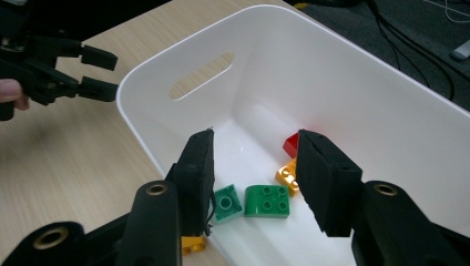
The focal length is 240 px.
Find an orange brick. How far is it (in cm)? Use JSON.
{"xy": [286, 175], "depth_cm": 27.2}
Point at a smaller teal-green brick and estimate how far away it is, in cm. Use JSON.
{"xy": [227, 204], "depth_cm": 26.0}
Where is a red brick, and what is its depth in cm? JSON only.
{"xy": [290, 145], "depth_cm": 29.1}
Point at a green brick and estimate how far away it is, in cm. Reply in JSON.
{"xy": [267, 201], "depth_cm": 25.6}
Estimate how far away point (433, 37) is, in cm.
139.6
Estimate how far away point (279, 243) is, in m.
0.257
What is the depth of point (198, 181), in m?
0.072
